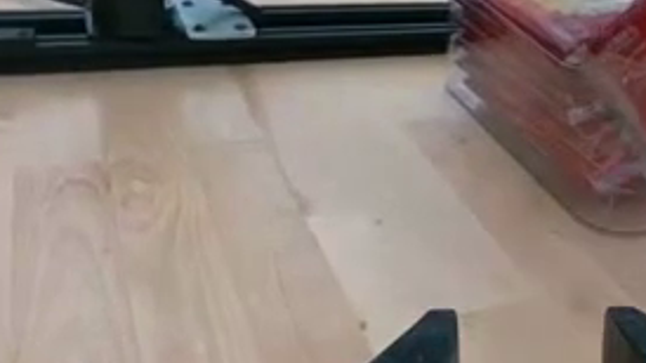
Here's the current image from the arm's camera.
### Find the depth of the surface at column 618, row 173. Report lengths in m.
0.408

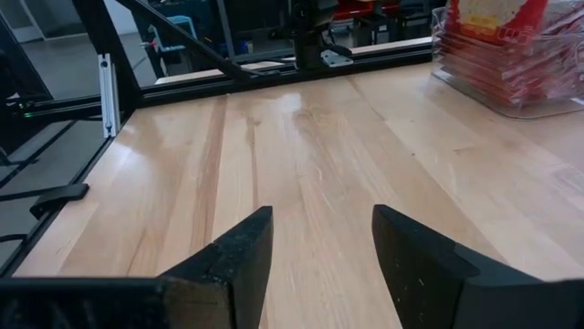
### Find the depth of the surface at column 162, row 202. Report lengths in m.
0.330

